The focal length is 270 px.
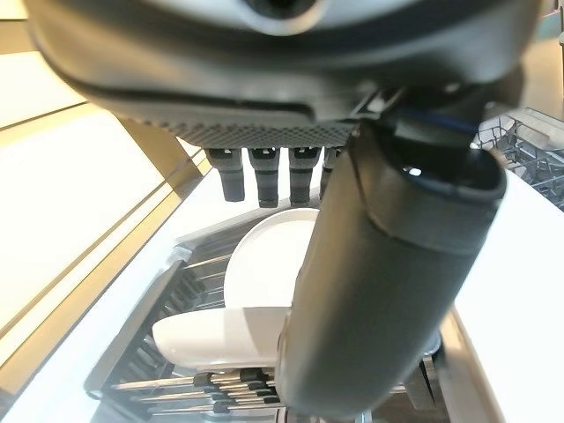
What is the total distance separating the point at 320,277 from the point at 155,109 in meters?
0.055

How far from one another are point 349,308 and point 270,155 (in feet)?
0.283

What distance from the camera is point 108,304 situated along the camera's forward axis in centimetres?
44.0

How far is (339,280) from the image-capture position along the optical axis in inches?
2.63

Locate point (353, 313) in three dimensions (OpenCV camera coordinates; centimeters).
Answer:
(1.6, 2.3, 6.9)

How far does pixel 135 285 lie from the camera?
1.525 feet

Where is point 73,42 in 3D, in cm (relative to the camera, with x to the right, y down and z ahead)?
(-3.6, -3.0, 4.3)

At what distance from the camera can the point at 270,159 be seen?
0.135 m

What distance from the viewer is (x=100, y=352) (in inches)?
14.36

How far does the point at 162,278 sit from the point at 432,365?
0.450 meters

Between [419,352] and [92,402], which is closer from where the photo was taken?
[419,352]

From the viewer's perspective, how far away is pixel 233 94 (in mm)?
52

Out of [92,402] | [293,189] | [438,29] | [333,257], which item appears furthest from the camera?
[92,402]

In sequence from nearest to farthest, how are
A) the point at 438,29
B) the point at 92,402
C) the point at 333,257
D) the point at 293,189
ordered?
the point at 438,29
the point at 333,257
the point at 293,189
the point at 92,402

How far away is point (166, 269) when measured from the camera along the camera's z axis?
1.696 ft

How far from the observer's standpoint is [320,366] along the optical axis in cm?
8.4

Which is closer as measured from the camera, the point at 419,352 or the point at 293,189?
the point at 419,352

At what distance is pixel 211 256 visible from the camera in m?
0.544

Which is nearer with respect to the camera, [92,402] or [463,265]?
[463,265]

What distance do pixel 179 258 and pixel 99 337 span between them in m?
0.196

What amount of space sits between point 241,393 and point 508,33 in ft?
1.043

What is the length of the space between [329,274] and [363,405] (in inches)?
2.20

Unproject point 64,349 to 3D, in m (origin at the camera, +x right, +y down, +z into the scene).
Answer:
(-0.318, 0.175, 0.377)
